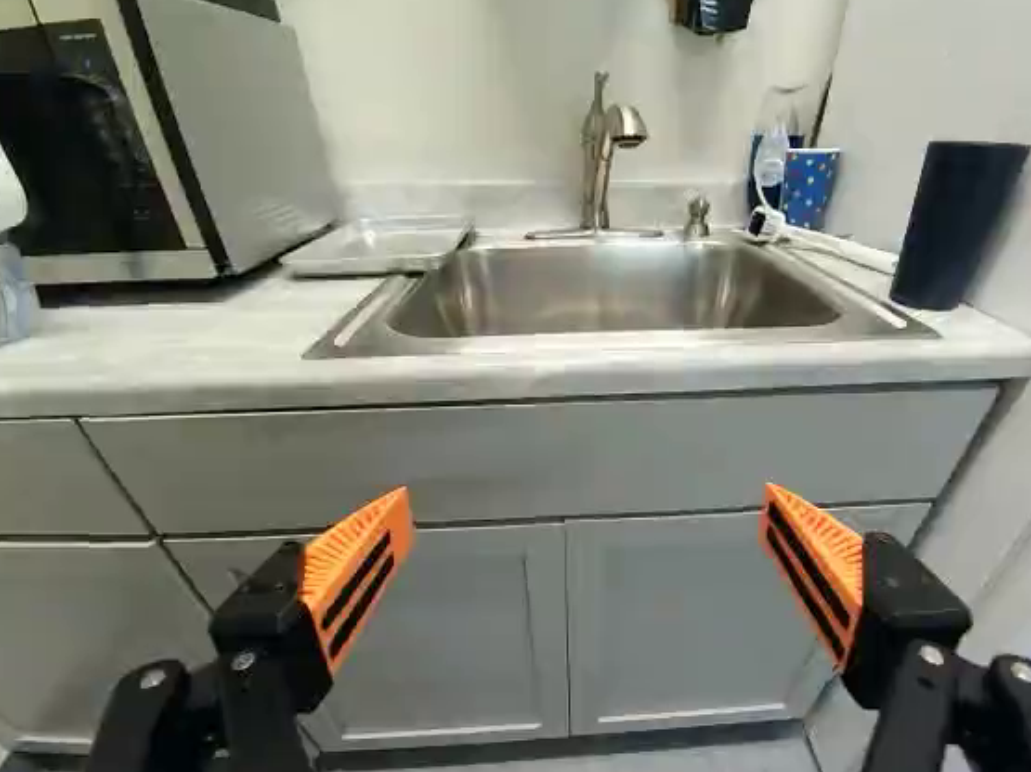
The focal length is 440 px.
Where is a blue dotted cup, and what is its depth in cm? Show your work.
Location: (805, 188)
Edge pixels: (782, 183), (832, 189)
Size in pixels = sqrt((832 - 782)^2 + (189 - 183)^2) = 50 px
True size ≈ 8.3 cm
Distance from the camera = focal length * true size / size in pixels = 440 * 8.3 / 50 = 73.0 cm
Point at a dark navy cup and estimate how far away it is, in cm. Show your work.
Location: (959, 229)
Edge pixels: (936, 310), (980, 141)
Size in pixels = sqrt((980 - 936)^2 + (310 - 141)^2) = 175 px
True size ≈ 17.0 cm
Distance from the camera = focal length * true size / size in pixels = 440 * 17.0 / 175 = 42.7 cm
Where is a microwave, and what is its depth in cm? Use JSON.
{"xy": [103, 130], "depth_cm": 44.9}
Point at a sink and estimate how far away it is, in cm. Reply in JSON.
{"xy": [604, 292], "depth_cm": 84.3}
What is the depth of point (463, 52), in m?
0.774
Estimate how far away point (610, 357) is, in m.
0.418
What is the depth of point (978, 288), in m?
0.501
